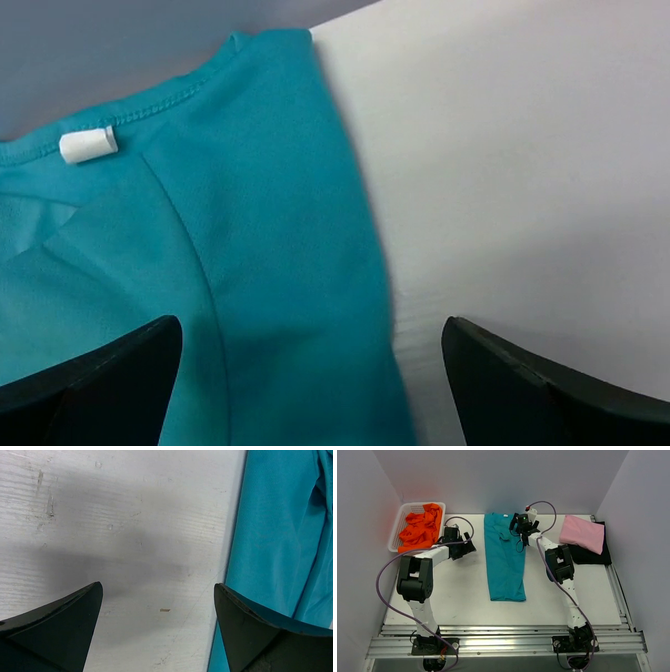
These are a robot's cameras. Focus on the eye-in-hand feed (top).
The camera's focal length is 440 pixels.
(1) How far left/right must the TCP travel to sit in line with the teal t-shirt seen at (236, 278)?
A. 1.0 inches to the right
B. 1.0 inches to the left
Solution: B. 1.0 inches to the left
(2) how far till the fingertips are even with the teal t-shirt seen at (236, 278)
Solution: 0.8 inches.
